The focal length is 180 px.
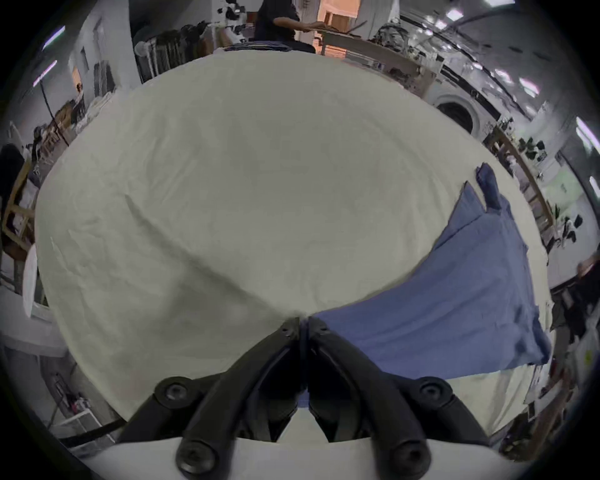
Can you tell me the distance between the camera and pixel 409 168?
21.6 cm

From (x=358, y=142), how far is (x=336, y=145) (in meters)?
0.038

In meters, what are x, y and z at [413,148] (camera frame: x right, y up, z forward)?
(0.198, 0.160, 0.244)

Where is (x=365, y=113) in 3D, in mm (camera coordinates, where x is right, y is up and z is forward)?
(119, 234, 260)

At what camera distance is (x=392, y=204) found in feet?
0.608

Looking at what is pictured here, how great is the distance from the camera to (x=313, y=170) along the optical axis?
0.182 m

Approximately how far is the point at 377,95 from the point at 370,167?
34.5cm

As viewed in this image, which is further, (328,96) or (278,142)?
(328,96)

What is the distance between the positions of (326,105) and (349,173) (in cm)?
16.1

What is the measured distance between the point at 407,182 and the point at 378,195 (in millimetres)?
64

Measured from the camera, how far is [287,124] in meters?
0.203

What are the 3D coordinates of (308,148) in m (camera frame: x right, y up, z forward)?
(0.010, 0.108, 0.192)

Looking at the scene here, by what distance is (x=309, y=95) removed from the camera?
0.252 m

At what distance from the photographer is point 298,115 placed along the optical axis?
21.6 centimetres

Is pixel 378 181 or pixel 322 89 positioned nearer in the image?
pixel 378 181

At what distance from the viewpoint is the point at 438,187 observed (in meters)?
0.216

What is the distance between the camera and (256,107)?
0.693 ft

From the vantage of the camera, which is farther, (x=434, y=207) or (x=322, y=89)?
(x=322, y=89)

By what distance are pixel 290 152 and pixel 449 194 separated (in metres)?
0.258

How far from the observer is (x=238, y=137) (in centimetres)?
18.4
